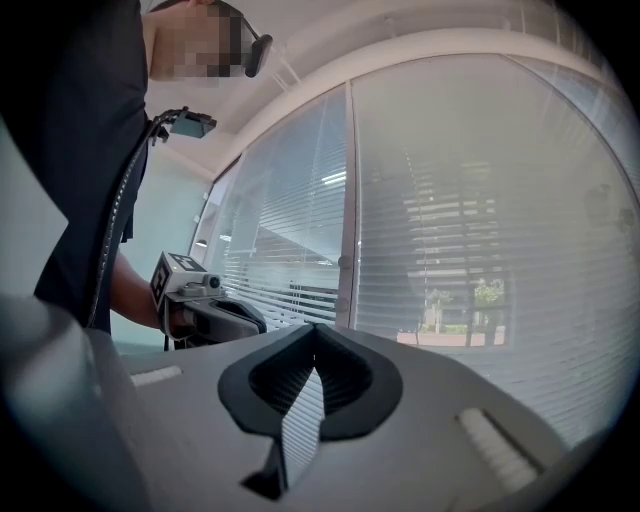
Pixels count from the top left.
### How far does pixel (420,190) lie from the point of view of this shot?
29.0 centimeters.

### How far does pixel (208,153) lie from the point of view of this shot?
164.9 centimeters.

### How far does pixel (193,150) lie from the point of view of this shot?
148.9 centimeters.

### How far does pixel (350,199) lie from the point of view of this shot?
39.8 centimeters.

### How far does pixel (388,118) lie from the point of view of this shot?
38.2 centimeters.

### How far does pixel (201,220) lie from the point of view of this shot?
148.3 centimeters.

